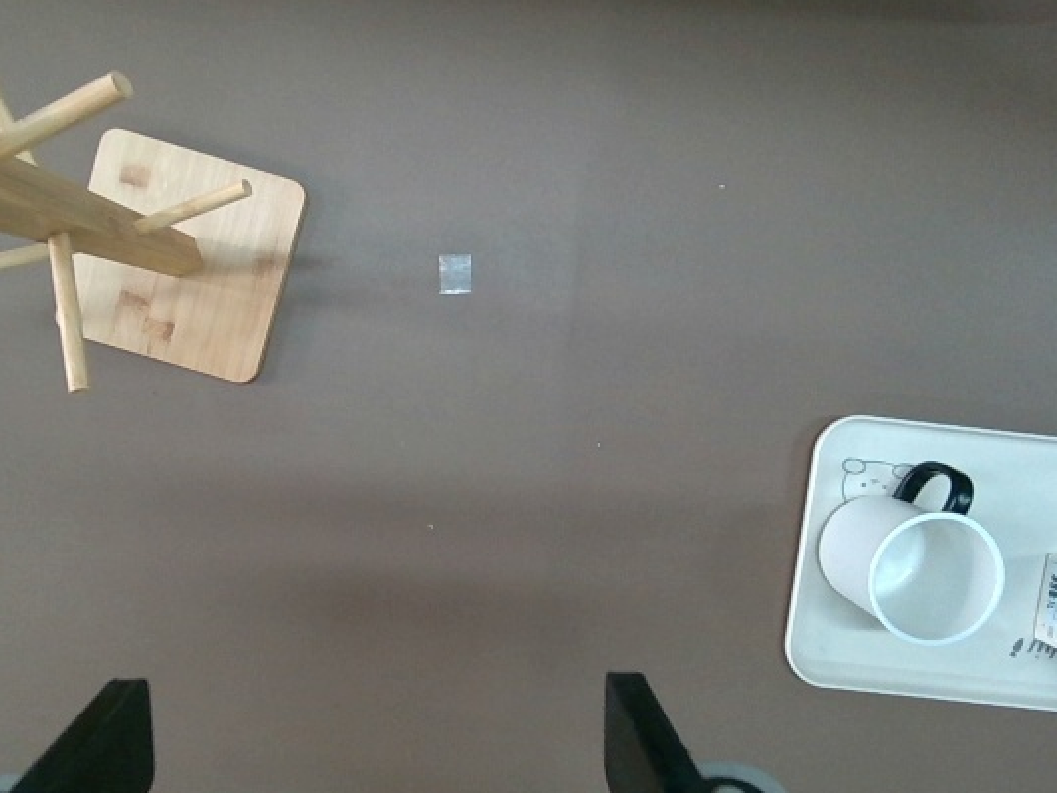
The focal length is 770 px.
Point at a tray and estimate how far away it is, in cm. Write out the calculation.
Pixel: (837, 646)
Endpoints: (920, 697), (948, 426)
Span in the image = sqrt((948 - 920)**2 + (697 - 426)**2) = 272 px
Real span ~ 22.1 cm
Depth = focal length * real span / span in the image = 770 * 22.1 / 272 = 62.6 cm
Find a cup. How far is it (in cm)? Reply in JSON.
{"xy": [912, 567], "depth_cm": 61.2}
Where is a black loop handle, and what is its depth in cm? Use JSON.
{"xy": [962, 487], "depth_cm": 55.5}
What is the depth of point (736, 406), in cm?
60.3
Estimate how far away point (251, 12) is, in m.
0.579
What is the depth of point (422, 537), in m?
0.609
